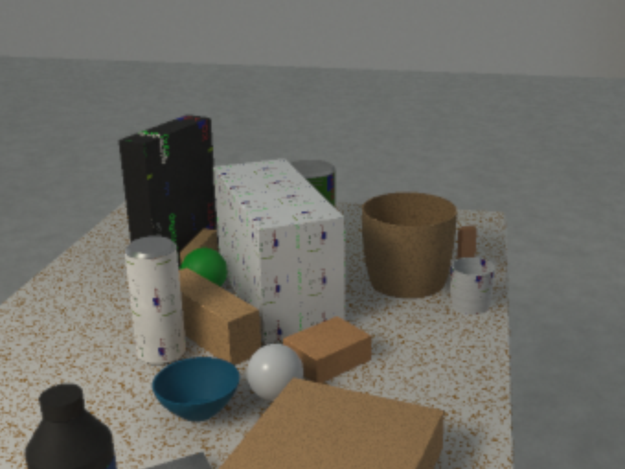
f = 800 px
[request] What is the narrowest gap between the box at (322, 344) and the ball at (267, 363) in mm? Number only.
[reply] 14
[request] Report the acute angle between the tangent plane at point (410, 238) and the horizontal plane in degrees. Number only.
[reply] 89
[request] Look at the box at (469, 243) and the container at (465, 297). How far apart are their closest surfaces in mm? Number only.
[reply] 75
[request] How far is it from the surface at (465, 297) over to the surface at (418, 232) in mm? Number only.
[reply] 98
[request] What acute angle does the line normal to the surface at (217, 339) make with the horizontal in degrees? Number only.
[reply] 0
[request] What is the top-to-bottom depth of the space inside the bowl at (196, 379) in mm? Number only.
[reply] 34
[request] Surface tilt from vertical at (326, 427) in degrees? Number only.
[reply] 90
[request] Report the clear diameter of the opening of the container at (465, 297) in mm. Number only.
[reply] 51
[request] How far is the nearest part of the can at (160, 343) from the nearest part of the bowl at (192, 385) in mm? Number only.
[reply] 55
